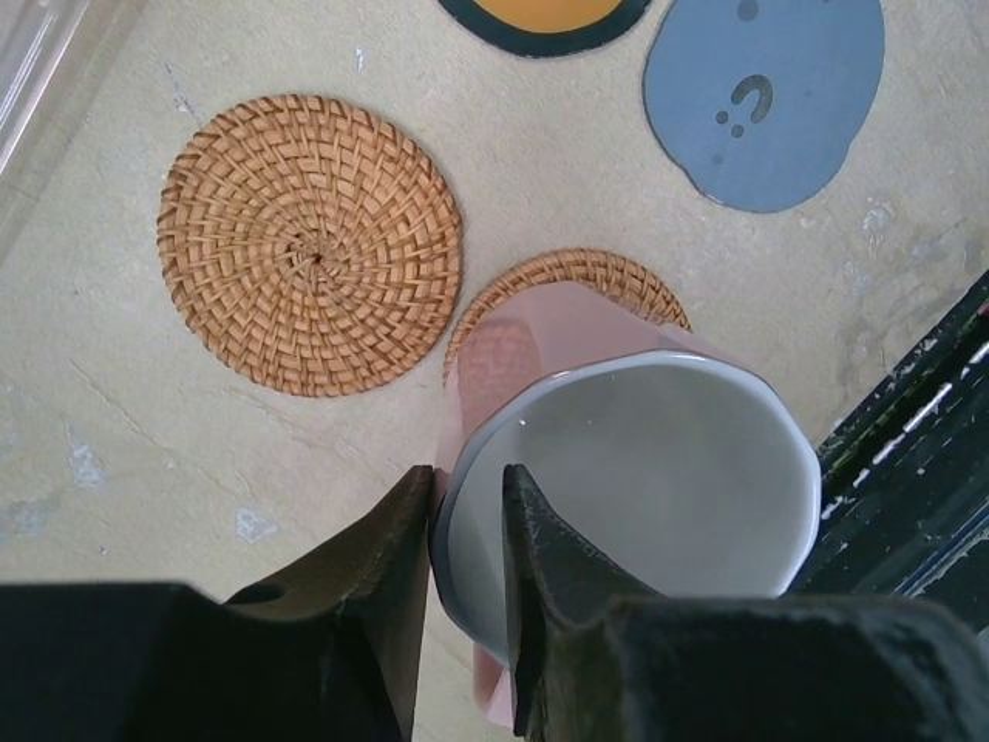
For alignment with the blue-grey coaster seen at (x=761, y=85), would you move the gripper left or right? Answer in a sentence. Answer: To line up with the blue-grey coaster seen at (x=761, y=85), the gripper must shift right.
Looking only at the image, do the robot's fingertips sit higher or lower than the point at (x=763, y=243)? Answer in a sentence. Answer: The robot's fingertips are lower in the image.
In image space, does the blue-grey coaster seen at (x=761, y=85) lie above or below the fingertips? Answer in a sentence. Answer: In the shot, the blue-grey coaster seen at (x=761, y=85) is above the fingertips.
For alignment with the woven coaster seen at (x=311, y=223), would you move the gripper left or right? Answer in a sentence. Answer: To line up with the woven coaster seen at (x=311, y=223), the gripper must shift left.
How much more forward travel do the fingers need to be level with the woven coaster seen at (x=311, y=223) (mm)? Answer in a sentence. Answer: Along where the gripper points, the separation between its tips and the woven coaster seen at (x=311, y=223) is 102 millimetres.
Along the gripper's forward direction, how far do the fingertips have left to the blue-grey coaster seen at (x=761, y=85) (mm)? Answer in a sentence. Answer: The axial distance from the jaws to the blue-grey coaster seen at (x=761, y=85) is 133 millimetres.
